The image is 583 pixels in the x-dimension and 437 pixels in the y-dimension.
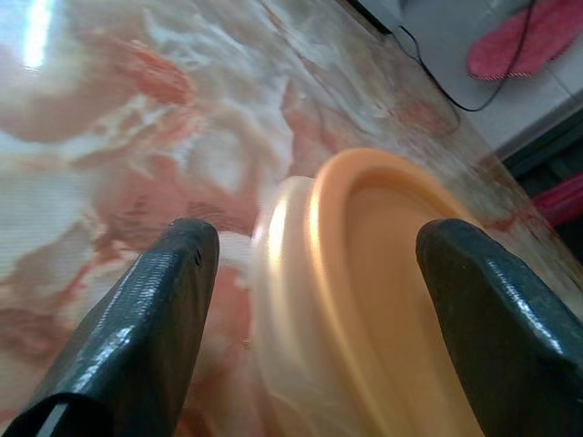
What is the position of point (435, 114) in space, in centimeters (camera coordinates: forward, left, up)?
(55.4, -21.4, 15.6)

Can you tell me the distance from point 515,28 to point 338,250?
2.768 ft

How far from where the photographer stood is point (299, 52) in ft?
1.095

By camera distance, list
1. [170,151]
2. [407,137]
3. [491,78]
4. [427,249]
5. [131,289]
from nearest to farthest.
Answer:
[131,289]
[427,249]
[170,151]
[407,137]
[491,78]

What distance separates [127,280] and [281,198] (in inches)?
1.92

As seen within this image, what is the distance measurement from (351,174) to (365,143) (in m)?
0.201

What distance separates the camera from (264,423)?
0.384 feet

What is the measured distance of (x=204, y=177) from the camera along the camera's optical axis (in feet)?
0.544

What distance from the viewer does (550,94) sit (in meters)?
0.731

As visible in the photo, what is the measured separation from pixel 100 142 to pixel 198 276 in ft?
0.292

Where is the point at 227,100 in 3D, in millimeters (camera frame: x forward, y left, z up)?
(213, 39, 68)

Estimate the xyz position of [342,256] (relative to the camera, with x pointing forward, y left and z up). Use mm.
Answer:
(88, -12, -9)

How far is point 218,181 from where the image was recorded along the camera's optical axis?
0.558 feet

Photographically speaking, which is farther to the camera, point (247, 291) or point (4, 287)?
point (247, 291)

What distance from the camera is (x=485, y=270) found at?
0.072m

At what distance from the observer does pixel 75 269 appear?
0.359 feet

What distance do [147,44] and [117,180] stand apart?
10.0cm

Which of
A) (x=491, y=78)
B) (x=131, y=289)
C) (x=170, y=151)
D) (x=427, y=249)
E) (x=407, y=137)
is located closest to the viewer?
(x=131, y=289)

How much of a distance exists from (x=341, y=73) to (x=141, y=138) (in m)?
0.273

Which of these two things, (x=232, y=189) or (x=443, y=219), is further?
(x=232, y=189)

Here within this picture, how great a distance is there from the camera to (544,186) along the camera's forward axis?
814 millimetres

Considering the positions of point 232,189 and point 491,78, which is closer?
point 232,189

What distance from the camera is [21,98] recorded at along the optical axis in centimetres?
13.1
